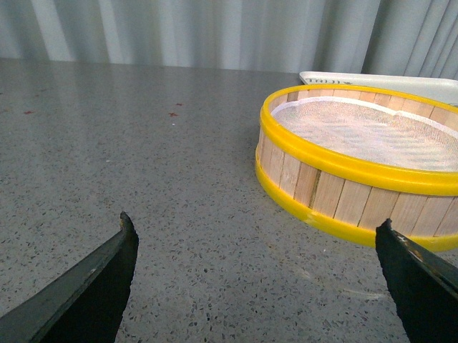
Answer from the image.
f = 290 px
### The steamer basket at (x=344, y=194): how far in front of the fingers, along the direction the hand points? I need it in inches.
3.6 in

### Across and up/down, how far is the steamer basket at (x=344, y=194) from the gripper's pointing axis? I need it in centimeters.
Right: 7.4 cm, down: 4.4 cm

